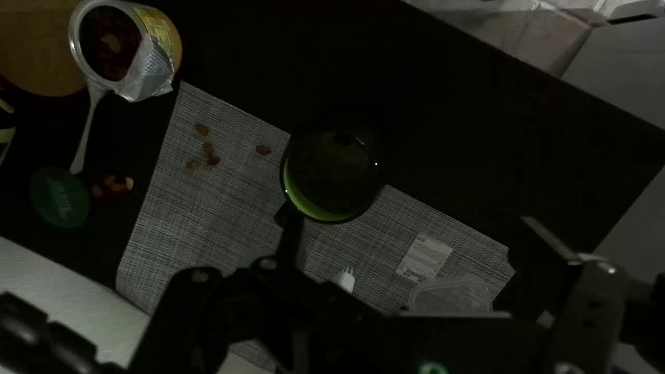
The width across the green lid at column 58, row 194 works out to 9 centimeters.
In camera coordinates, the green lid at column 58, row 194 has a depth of 52 centimeters.
